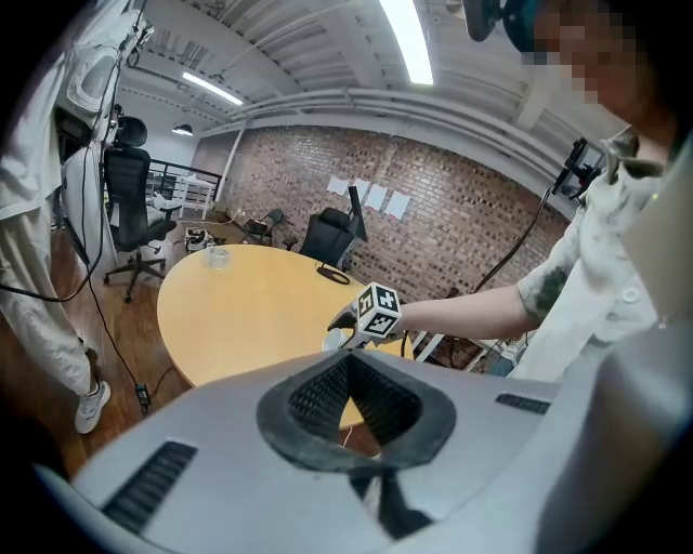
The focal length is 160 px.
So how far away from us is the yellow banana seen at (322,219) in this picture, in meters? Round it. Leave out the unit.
Not in frame.
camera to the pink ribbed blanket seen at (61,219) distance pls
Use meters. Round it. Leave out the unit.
Not in this picture.
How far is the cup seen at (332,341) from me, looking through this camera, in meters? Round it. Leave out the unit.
0.4
